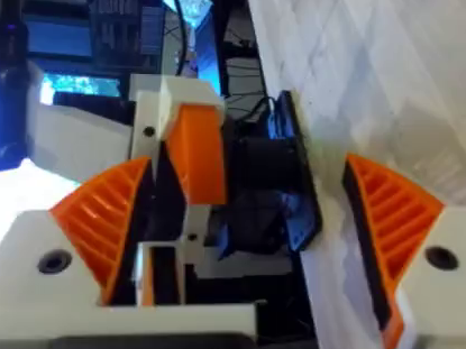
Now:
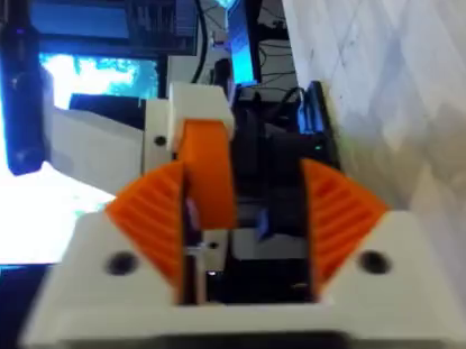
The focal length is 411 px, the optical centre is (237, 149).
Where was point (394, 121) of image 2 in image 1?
[361, 121]
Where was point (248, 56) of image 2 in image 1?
[216, 72]
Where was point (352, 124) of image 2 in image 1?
[321, 127]
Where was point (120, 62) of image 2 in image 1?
[80, 81]
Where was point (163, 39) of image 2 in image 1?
[127, 57]
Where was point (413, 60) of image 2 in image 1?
[378, 64]
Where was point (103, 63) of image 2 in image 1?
[63, 80]
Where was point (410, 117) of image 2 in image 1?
[376, 116]
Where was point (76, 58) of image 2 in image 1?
hidden
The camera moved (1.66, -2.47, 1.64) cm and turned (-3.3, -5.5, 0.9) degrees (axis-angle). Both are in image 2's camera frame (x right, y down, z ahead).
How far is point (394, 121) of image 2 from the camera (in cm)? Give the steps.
Same point in image 1: (361, 121)
Lens distortion: small
Corrected for the turn = (361, 121) rotated by (3.3, 5.5, -0.9) degrees = (406, 93)
Shift in y = 93 - 121 = -28 px
Pixels from centre = 93 - 149 = -56 px
Depth = (focal length * move down - pixels from centre * move ahead) / shift = (411 * (-2.47) - (-56) * 1.64) / (-28) = (-1015.17 - (-91.84)) / (-28) = -923.33 / (-28) = 33.0 cm
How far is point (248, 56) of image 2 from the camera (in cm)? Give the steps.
Same point in image 1: (216, 72)
Lens distortion: small
Corrected for the turn = (216, 72) rotated by (3.3, 5.5, -0.9) degrees = (254, 47)
Shift in y = 47 - 56 = -9 px, too small to triangulate
Depth: about 107.6 cm
